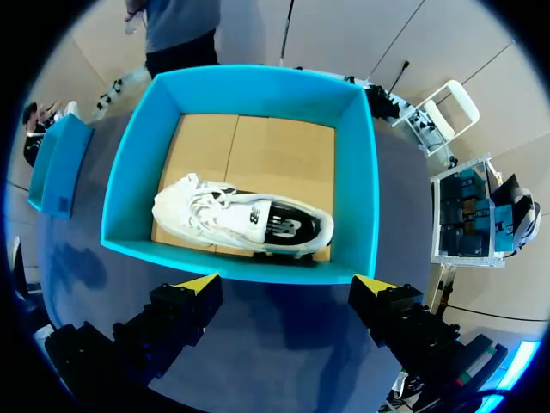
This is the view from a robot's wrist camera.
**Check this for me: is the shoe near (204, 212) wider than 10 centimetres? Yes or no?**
No.

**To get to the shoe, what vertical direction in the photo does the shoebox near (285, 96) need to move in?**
down

